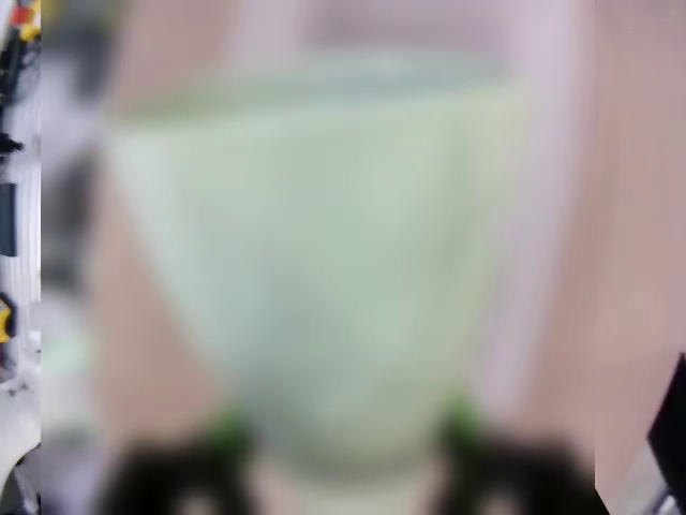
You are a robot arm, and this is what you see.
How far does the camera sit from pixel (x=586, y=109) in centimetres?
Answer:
23.7 centimetres
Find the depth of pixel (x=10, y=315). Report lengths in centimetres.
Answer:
62.9 centimetres
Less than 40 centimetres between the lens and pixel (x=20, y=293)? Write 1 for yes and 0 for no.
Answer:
0
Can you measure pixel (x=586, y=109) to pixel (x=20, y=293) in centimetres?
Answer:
96.6 centimetres
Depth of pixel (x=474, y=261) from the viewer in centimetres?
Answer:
27.5 centimetres
